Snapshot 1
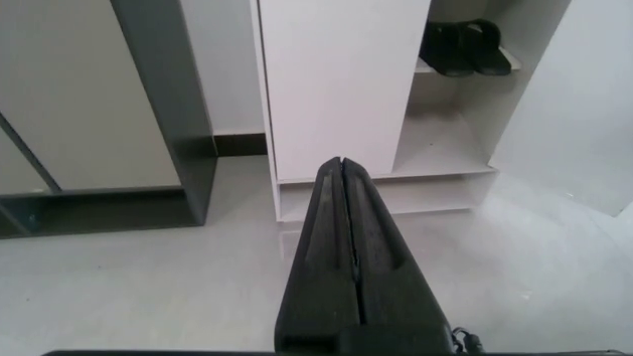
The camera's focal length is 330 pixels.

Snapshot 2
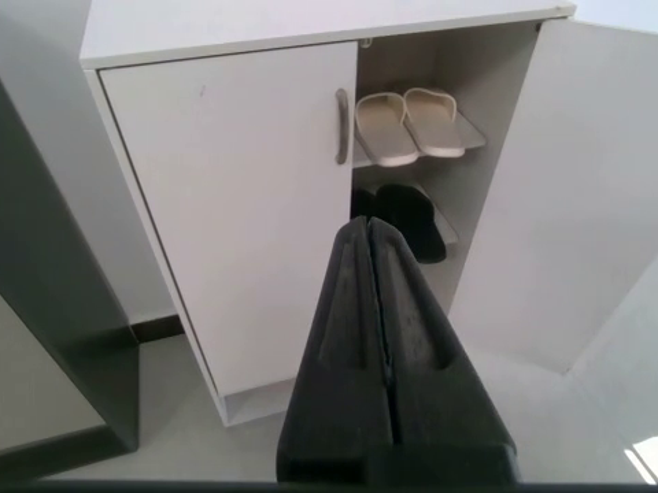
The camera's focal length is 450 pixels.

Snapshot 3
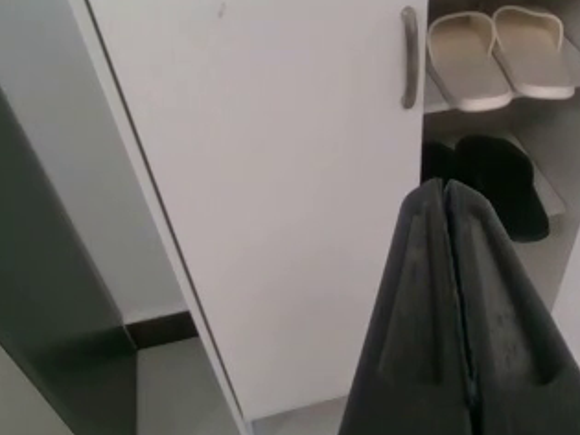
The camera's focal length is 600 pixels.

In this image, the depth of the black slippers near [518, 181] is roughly 75.3 cm.
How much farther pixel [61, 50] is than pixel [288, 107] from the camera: 23.0 cm.
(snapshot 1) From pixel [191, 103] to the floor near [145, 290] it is 39.3 cm.
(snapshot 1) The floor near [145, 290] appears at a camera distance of 64.4 cm.
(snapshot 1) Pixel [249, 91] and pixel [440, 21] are 46.0 cm apart.
